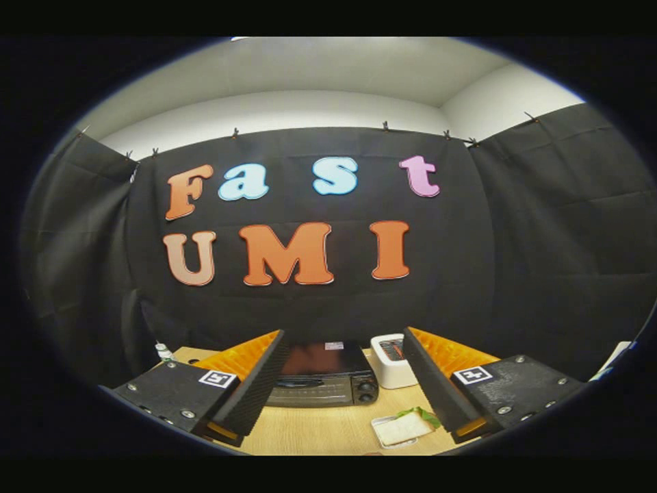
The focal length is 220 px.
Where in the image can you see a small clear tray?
(379, 429)

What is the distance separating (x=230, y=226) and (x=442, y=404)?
99.0 cm

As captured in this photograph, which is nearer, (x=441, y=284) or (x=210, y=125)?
(x=441, y=284)

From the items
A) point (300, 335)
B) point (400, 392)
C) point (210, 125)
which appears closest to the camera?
point (400, 392)

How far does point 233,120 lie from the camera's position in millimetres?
1227

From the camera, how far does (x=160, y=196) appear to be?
3.045 ft

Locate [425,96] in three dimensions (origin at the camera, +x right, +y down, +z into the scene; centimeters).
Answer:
(79.9, -151.7, 138.2)

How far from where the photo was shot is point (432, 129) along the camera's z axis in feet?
4.43

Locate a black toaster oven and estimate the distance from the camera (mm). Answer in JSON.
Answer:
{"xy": [324, 380], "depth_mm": 431}

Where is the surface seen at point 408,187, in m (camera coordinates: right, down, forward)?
(0.353, -0.306, 0.931)

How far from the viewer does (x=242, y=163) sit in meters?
0.94

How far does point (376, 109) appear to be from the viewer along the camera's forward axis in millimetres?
1373

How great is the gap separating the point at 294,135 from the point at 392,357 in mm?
1120

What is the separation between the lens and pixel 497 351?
0.77 metres

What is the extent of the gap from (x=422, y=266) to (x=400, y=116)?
1340mm

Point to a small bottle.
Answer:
[164, 352]

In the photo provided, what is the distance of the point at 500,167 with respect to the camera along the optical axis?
0.82 meters

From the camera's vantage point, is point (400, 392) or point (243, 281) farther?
point (243, 281)

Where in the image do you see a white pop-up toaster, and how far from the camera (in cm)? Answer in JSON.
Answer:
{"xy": [393, 361], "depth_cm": 51.0}

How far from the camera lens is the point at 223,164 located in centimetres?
94.2

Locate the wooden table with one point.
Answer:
[319, 431]

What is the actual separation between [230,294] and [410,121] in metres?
1.75
